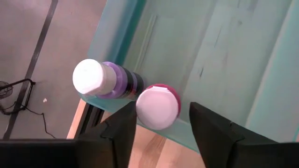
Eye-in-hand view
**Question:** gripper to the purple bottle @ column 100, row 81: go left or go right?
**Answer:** Left.

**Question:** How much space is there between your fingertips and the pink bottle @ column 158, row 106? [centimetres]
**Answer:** About 2.2 centimetres.

